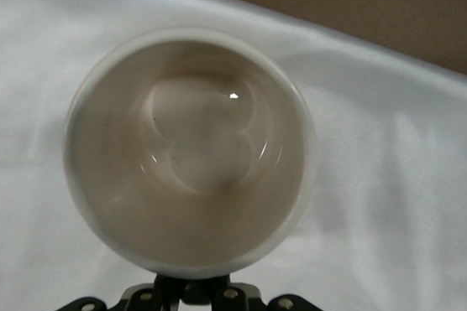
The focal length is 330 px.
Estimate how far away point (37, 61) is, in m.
0.22
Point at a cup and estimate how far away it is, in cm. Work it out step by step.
Position in the image: (191, 140)
Opposite edges: (99, 62), (279, 243)
Span in pixels = sqrt((279 - 99)^2 + (243 - 62)^2) = 255 px
Real span: about 13.9 cm
Depth = focal length * real span / span in pixels = 330 * 13.9 / 255 = 18.0 cm
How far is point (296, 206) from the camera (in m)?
0.21
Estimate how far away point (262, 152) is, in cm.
20.1
